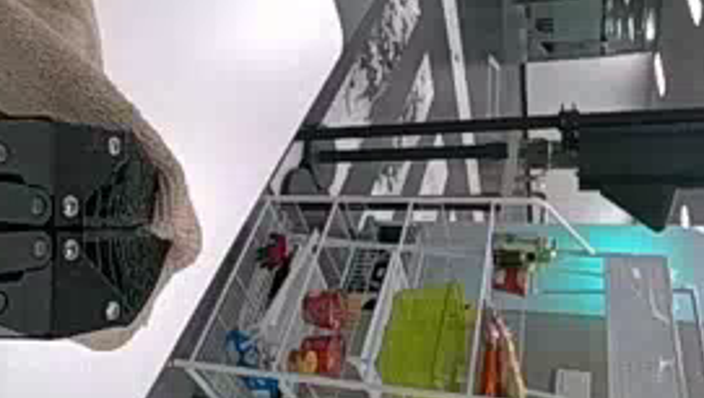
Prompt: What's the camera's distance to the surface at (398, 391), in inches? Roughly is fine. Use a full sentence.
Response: Looking through the camera, the surface at (398, 391) is about 56 inches away.

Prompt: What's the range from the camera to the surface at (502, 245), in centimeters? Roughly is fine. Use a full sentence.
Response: The camera is separated from the surface at (502, 245) by 178 centimeters.

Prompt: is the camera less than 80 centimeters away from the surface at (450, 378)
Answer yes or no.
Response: No

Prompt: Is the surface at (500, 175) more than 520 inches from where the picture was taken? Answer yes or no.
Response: No

